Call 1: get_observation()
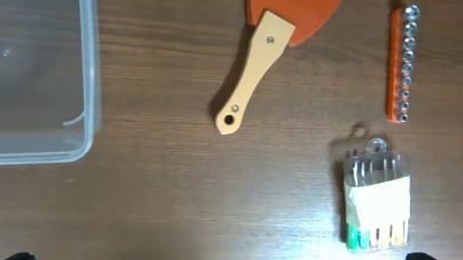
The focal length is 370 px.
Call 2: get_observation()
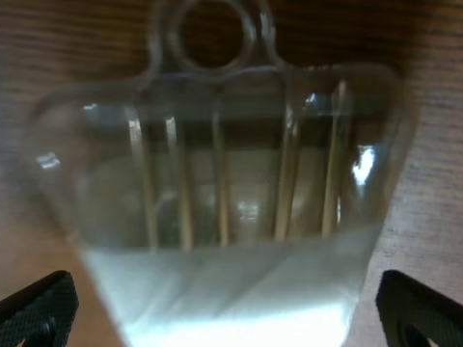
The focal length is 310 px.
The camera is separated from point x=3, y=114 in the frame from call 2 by 8 centimetres.
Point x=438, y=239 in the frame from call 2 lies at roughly 10 centimetres from the camera.
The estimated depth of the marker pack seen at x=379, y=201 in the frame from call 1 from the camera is 40 centimetres.
